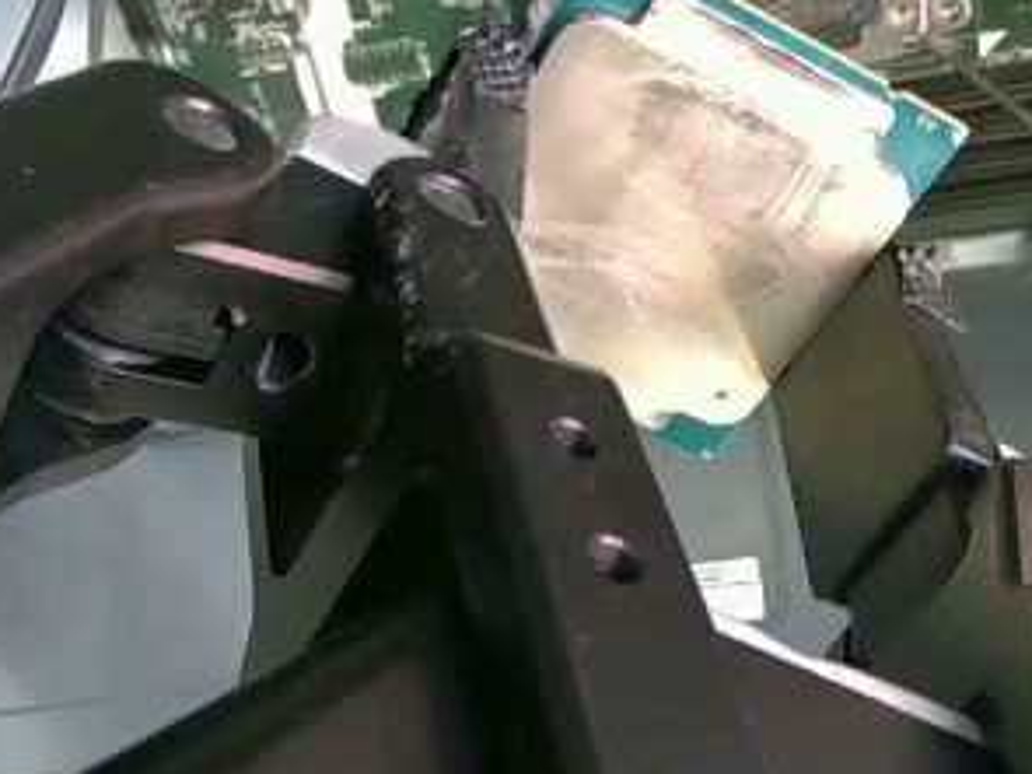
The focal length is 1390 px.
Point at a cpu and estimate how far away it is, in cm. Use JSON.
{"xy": [701, 222], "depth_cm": 14.4}
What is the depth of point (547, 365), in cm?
9.4
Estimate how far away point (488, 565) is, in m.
0.078
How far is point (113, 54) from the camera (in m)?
0.344
